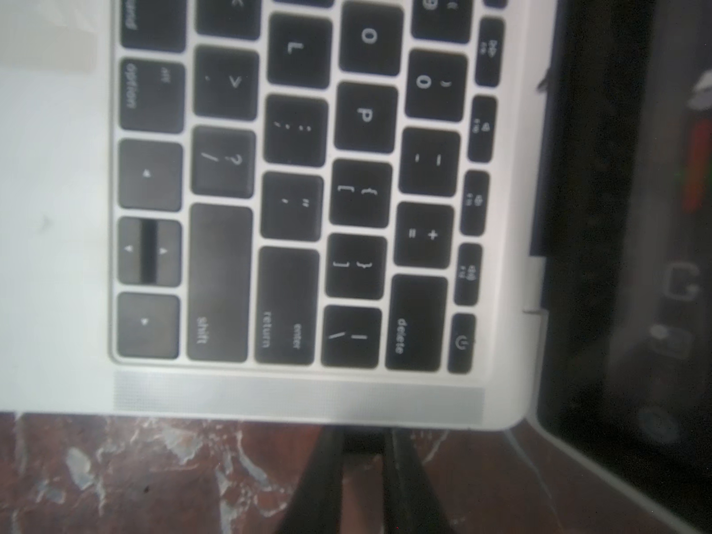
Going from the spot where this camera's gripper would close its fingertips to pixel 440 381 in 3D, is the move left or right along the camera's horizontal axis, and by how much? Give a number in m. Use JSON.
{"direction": "right", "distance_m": 0.022}

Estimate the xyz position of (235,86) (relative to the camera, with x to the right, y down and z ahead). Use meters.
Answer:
(-0.030, -0.042, 0.075)

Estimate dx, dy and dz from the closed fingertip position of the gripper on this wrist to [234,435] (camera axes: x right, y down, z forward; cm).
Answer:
(-4.1, 0.1, 0.1)

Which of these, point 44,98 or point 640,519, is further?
point 640,519

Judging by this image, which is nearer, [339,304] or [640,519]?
[339,304]

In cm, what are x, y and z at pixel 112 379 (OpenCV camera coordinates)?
(-6.4, 2.8, 8.1)

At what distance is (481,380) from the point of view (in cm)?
8.5

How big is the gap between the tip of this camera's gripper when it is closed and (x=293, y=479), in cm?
2.8

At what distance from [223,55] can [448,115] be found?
58 mm

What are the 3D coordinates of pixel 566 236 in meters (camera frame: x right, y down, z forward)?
(0.055, -0.007, 0.077)

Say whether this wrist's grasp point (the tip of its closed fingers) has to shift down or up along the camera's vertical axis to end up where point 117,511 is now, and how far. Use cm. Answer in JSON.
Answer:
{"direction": "down", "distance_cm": 2.3}

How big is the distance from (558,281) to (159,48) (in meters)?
0.115

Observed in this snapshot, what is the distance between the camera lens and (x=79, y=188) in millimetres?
76

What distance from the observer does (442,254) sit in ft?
0.268

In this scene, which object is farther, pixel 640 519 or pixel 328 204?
pixel 640 519

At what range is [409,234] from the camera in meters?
0.081

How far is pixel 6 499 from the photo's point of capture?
9.6 cm

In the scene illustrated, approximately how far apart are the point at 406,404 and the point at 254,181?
7.0 centimetres

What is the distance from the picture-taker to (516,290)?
8.3 centimetres

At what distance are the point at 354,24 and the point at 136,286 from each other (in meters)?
0.084

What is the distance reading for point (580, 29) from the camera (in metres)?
0.075

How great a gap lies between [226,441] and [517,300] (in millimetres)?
98

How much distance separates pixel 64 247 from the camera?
77 mm

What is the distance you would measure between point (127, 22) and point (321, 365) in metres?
0.093

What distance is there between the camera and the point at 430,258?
3.21 inches
